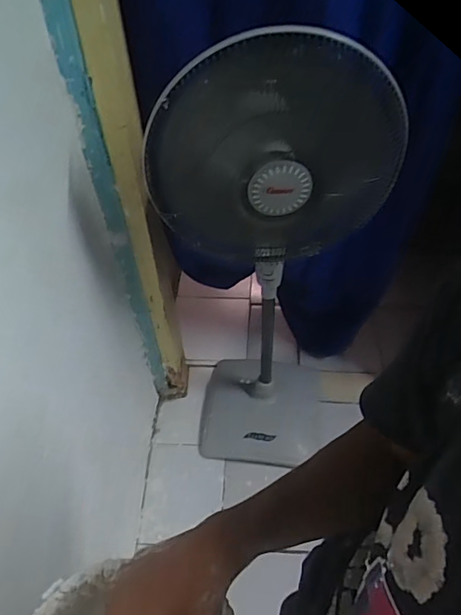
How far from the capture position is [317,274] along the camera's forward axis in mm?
1355

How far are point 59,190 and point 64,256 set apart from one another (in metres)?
0.175

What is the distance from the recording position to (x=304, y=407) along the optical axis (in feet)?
5.121

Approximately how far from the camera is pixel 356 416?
1.622 metres

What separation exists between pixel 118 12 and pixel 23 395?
35.73 inches

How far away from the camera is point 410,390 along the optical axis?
1.844 metres

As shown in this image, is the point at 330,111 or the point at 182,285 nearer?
the point at 330,111

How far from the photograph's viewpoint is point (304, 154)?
34.58 inches

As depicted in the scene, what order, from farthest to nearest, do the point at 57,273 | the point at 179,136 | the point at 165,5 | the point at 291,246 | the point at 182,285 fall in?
the point at 182,285
the point at 57,273
the point at 291,246
the point at 179,136
the point at 165,5

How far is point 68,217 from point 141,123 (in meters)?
0.271

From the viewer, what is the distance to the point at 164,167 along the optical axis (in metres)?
0.790

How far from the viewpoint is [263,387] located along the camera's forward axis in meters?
1.530

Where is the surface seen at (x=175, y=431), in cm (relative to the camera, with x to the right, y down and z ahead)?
(-17.4, 39.1, 153.4)

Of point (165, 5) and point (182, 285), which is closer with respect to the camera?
point (165, 5)

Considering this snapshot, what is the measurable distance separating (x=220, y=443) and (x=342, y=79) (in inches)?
41.30

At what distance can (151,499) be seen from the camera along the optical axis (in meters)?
1.380

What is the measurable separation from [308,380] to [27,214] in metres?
1.012

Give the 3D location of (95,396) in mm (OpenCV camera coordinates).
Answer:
(-379, 250, 1364)

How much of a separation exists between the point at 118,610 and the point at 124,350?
1061 mm

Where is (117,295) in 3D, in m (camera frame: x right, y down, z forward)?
(-0.290, -0.031, 1.247)

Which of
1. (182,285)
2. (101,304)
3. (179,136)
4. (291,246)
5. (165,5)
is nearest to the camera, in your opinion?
(165,5)

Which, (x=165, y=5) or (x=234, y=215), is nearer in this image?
(x=165, y=5)

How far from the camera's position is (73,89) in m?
0.823
